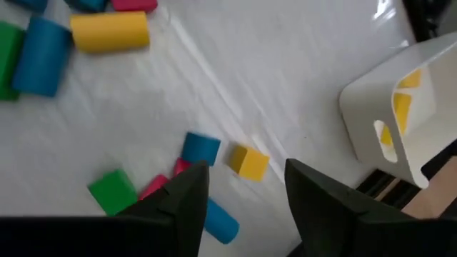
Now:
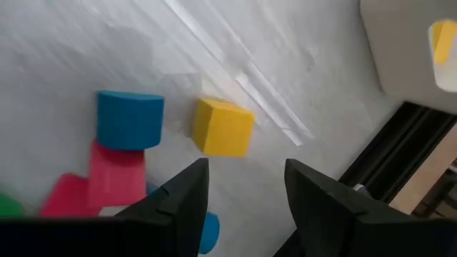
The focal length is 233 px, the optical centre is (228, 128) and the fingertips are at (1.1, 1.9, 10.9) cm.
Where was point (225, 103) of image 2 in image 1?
[254, 148]
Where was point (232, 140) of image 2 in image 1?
[256, 170]
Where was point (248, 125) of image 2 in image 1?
[265, 163]
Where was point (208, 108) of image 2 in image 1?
[244, 150]
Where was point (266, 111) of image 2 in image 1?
[275, 158]
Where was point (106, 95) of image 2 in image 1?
[191, 133]
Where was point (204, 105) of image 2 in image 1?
[242, 148]
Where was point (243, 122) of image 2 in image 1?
[263, 160]
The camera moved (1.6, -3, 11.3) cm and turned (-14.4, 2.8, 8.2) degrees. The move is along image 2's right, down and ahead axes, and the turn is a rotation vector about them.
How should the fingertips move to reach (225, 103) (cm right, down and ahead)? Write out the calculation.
Same point in image 1: (254, 148)
Lens distortion: small, but there's too little parallax to triangulate reliably
Depth by eye ~ 16.7 cm
Right of the camera = (x - centre x) * depth / focal length = (225 - 228) * 16.7 / 233 = -0.2 cm
Down from the camera = (y - centre y) * depth / focal length = (103 - 128) * 16.7 / 233 = -1.8 cm
Offset = (right, down, depth) - fingertips = (-0.2, -1.8, 16.7) - (1.1, 1.9, 10.9) = (-1.3, -3.7, 5.8) cm
Would closing now pinch that exact spot? no
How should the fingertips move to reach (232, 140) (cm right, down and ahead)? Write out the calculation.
Same point in image 1: (256, 170)
Lens distortion: small
Without the rotation = (256, 170) rotated by (14.4, -2.8, -8.2) degrees = (246, 108)
Parallax in y = 108 - 140 = -32 px
Pixels from centre = 108 - 128 = -20 px
Depth = (focal length * move down - pixels from centre * move ahead) / parallax = (233 * (-3) - (-20) * 11.3) / (-32) = (-699 - (-226)) / (-32) = -473 / (-32) = 14.8 cm
Right of the camera = (x - centre x) * depth / focal length = (232 - 228) * 14.8 / 233 = 0.3 cm
Down from the camera = (y - centre y) * depth / focal length = (140 - 128) * 14.8 / 233 = 0.8 cm
Offset = (right, down, depth) - fingertips = (0.3, 0.8, 14.8) - (1.1, 1.9, 10.9) = (-0.8, -1.1, 3.9) cm
Would closing now pinch that exact spot? no
